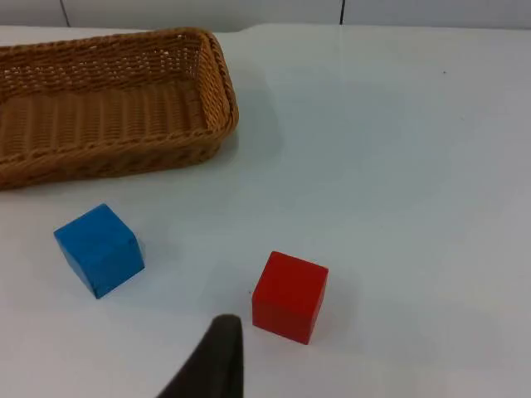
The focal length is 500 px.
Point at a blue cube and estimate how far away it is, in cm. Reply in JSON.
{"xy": [99, 249], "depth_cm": 41.2}
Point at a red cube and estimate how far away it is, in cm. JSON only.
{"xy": [289, 296], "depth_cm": 38.0}
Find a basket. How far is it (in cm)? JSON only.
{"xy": [108, 157], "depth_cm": 47.5}
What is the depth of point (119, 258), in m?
0.423
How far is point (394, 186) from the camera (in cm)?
52.3
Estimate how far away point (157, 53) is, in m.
0.590
